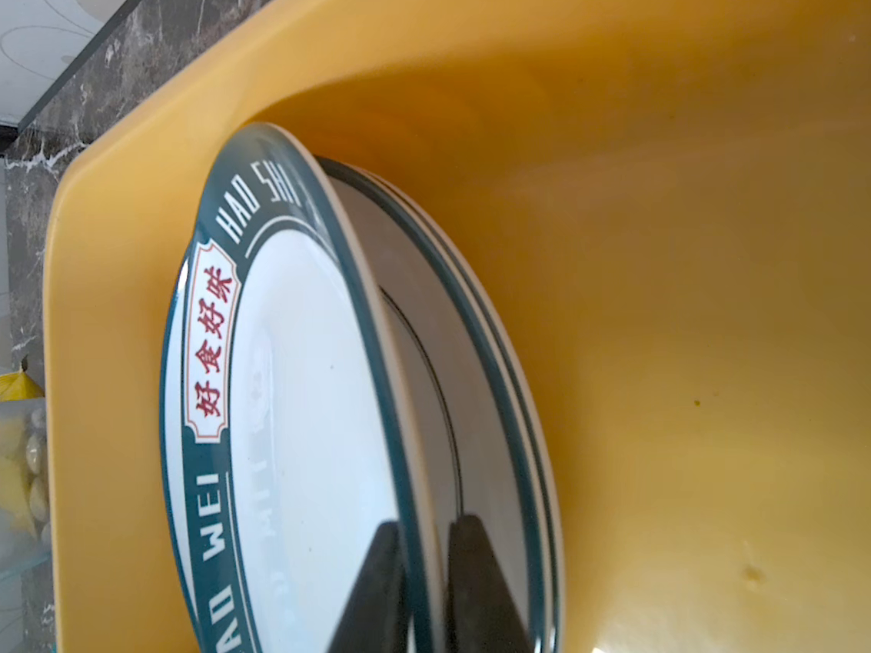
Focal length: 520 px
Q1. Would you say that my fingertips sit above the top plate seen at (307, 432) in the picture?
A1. no

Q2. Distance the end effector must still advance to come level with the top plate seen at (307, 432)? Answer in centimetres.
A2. 7.1

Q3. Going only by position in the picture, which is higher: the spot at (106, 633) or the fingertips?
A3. the fingertips

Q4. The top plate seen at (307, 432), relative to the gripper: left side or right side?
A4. left

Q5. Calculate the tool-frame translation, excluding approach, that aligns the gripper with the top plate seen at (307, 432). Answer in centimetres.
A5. left: 4.0, down: 4.5

